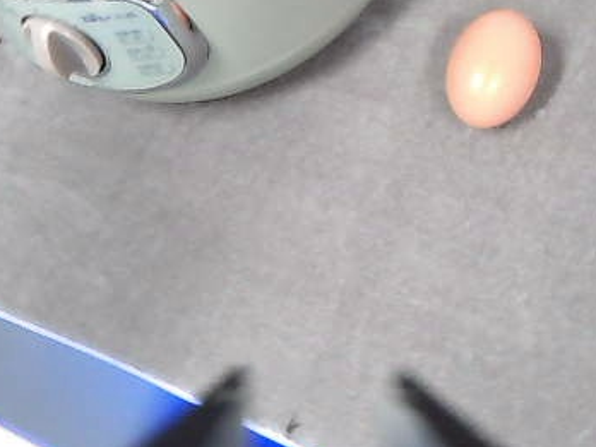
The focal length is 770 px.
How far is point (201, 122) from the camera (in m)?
0.434
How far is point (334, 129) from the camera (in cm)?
41.0
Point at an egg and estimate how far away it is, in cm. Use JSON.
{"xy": [494, 67], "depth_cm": 35.7}
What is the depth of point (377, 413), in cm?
35.1
